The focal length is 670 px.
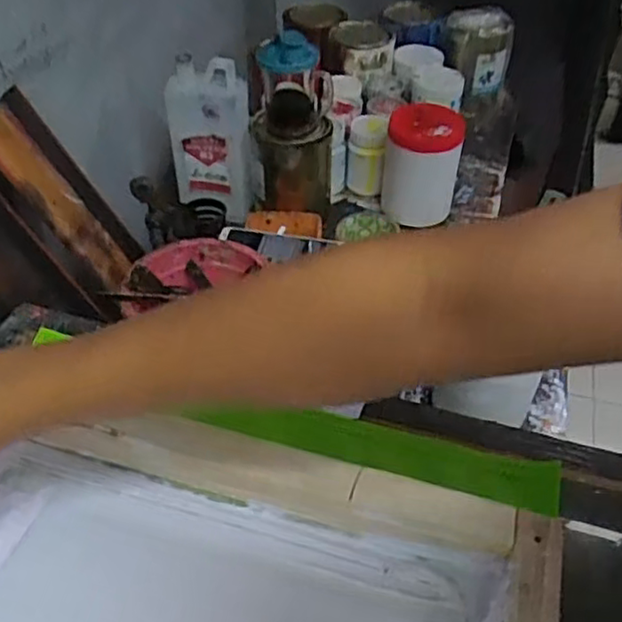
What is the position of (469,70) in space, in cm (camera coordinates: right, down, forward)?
(25.0, -37.8, 107.1)

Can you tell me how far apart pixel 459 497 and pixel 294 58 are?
567 mm

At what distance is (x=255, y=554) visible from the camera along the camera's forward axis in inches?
17.20

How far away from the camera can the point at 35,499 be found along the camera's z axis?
46.1 centimetres

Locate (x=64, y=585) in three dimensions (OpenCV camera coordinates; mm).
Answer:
(-157, 174, 420)

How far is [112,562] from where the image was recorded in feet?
1.410

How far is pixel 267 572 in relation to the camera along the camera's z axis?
428mm

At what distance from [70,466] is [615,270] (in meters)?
0.390

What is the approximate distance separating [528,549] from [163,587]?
0.762 feet

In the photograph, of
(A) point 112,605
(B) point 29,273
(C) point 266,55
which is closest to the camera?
(A) point 112,605

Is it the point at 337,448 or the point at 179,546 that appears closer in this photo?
the point at 179,546

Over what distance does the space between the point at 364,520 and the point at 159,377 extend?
0.599 ft

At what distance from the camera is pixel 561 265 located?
0.263 m

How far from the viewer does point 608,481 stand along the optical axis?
49.2 cm

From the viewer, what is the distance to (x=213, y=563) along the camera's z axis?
43.1cm

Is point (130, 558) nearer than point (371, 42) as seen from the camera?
Yes

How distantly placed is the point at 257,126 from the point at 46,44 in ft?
0.819

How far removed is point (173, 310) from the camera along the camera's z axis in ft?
1.156

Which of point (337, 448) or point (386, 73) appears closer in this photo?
point (337, 448)

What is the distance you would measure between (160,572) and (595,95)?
7.707ft

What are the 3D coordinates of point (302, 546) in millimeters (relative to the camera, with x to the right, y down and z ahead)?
(-6, 159, 442)

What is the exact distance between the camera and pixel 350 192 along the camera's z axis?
1019 millimetres

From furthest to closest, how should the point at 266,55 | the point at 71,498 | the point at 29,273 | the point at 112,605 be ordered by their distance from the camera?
the point at 266,55, the point at 29,273, the point at 71,498, the point at 112,605
